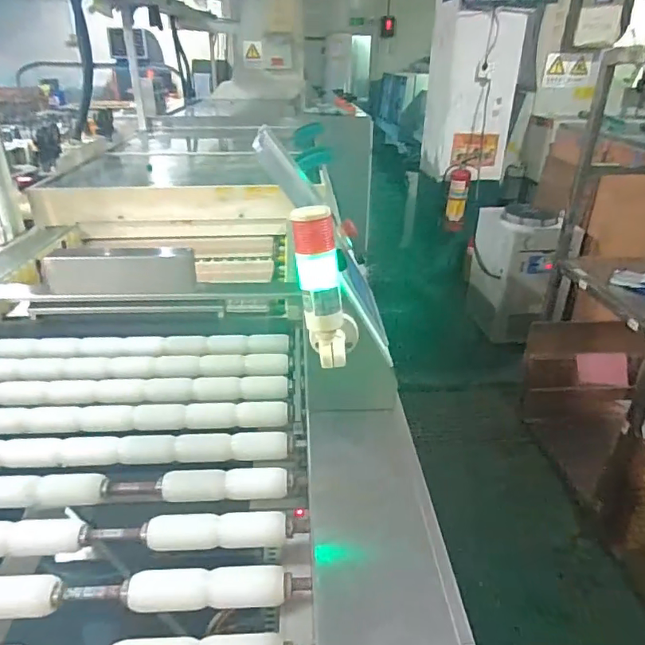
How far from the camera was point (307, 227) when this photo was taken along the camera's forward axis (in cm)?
59.4

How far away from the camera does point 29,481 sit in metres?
0.725

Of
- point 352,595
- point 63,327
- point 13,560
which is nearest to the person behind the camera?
point 352,595

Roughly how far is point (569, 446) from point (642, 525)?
381mm

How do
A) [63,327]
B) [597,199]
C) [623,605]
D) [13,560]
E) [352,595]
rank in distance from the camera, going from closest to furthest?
1. [352,595]
2. [13,560]
3. [63,327]
4. [623,605]
5. [597,199]

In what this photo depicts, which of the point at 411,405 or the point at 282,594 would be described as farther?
the point at 411,405

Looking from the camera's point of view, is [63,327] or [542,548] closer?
[63,327]

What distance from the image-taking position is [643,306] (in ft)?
5.250

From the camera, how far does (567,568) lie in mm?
1681

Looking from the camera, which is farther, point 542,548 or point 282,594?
point 542,548

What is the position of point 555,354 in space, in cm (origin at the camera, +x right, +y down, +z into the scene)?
(91.8, 12.7, 196.0)

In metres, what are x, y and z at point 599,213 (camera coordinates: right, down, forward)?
(1.284, -0.504, 2.309)

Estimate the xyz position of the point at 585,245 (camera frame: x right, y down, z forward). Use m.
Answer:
(1.246, -0.364, 2.355)

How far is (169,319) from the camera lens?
3.599 ft

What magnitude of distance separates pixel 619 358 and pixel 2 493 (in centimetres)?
200.5

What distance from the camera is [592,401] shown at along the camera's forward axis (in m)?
1.779

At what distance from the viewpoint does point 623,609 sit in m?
1.459

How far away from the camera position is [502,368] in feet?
8.518

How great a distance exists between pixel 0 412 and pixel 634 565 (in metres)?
1.699

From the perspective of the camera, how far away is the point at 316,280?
619 millimetres

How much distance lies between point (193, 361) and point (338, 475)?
0.458 metres

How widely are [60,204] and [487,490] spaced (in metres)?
1.933

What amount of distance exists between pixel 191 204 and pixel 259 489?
3.689 feet
